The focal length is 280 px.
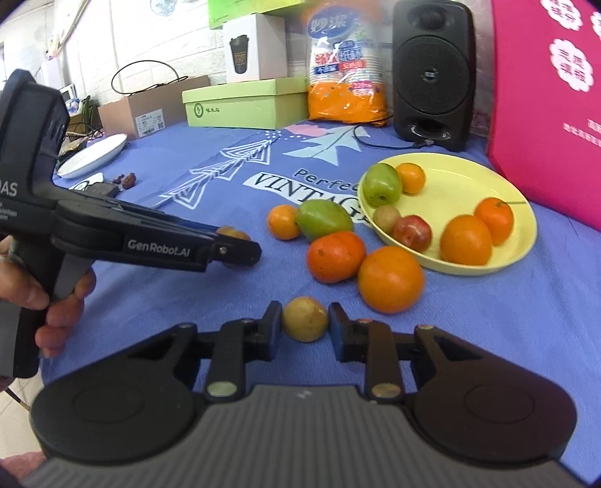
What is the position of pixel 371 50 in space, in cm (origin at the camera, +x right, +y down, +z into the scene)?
(11.8, -32.8, 39.0)

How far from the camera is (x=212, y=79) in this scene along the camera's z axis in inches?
26.84

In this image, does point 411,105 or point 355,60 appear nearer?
point 411,105

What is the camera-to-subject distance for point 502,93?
0.22 m

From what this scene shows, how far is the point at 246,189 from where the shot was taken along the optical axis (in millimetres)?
312

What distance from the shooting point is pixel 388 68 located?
1.429ft

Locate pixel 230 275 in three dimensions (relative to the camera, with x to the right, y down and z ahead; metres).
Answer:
(-0.057, 0.028, 0.211)

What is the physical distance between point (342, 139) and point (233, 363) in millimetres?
403

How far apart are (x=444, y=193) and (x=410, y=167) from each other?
51 mm

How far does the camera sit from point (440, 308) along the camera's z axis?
0.17m

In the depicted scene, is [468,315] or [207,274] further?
[207,274]

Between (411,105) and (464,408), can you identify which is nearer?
(464,408)

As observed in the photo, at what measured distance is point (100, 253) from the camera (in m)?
0.10

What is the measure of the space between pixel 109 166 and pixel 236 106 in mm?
297

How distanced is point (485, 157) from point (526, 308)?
260 millimetres

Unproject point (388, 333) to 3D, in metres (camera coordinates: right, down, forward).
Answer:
(0.029, 0.031, 0.086)

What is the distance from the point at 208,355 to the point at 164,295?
13.3cm

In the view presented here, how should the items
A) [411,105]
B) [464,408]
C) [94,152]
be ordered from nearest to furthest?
[464,408]
[411,105]
[94,152]

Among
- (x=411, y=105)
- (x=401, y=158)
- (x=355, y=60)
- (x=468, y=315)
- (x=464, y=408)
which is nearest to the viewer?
(x=464, y=408)

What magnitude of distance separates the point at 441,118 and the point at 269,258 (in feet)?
1.03

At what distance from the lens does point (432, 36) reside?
0.28m

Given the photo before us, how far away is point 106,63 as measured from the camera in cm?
90.7

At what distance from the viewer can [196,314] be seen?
18.1 cm
